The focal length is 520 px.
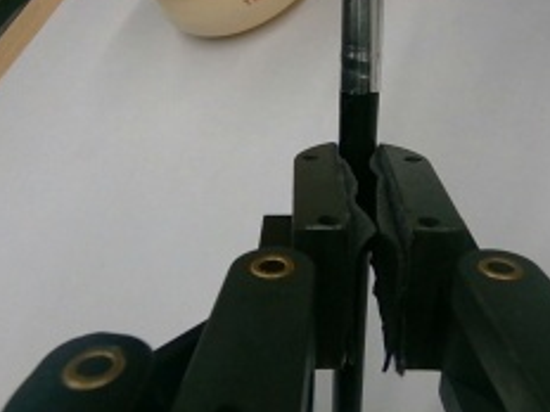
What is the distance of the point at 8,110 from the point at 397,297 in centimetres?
34.7

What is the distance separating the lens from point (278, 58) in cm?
26.5

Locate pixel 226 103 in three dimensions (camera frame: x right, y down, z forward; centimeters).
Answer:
(-2.4, -5.2, 26.5)

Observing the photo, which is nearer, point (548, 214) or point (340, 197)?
point (340, 197)

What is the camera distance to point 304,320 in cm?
6.5

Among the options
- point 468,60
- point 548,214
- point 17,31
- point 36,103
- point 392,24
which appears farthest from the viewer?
point 17,31

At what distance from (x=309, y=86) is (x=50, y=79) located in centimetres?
19.9

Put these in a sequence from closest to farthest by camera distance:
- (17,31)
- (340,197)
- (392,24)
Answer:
(340,197)
(392,24)
(17,31)

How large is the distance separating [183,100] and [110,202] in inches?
2.60

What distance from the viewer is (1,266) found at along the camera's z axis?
27.5cm

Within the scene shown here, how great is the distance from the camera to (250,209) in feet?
0.72

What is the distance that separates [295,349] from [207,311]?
14.8 cm

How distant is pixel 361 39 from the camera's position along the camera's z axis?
101 mm

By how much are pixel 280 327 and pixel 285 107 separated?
0.19 metres

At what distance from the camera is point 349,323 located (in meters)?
0.09

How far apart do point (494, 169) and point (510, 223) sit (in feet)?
0.08

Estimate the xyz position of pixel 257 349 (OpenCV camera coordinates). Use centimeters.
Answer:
(-0.2, 1.7, 6.0)

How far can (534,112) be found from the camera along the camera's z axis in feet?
0.61

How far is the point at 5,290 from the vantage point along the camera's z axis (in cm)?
26.3

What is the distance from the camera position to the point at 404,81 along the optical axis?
0.22m

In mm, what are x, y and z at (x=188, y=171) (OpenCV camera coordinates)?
(-40, -16, 250)

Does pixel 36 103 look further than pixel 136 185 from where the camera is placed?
Yes
